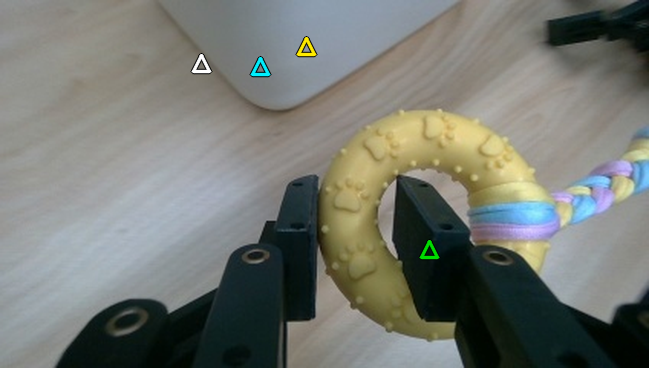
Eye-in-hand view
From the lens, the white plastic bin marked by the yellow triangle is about eighteen centimetres away.
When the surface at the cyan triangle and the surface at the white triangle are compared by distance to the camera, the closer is the surface at the cyan triangle.
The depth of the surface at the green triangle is eight centimetres.
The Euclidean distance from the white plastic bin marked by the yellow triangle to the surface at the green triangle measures fourteen centimetres.
